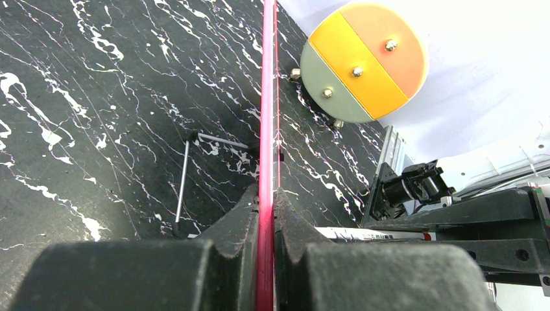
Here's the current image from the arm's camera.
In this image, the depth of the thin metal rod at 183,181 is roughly 37.4 centimeters.
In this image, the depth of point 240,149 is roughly 46.2 centimeters.
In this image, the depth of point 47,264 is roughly 3.1 centimeters.
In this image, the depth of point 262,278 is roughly 9.9 centimeters.
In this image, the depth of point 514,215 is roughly 20.0 centimeters.
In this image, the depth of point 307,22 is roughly 77.4 centimeters.
